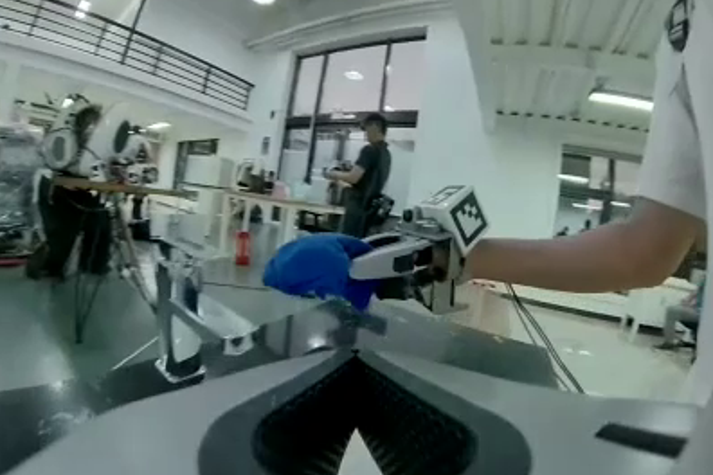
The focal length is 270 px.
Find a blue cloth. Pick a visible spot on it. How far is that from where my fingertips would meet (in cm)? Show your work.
Where the fingertips would meet: pixel (369, 342), depth ≈ 11.0 cm
Blue cloth: pixel (312, 265), depth ≈ 27.7 cm
Ahead = object depth - fingertip depth = 27.7 - 11.0 = 16.7 cm
Right of the fingertips ≈ -4.8 cm
Down from the fingertips ≈ -0.4 cm
Straight-line distance = √(ahead² + right² + down²) = √(16.7² + (-4.8)² + (-0.4)²) = 17.4 cm
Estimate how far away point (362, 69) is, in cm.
548.8
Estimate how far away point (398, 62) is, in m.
5.10
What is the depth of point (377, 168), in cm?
208.8
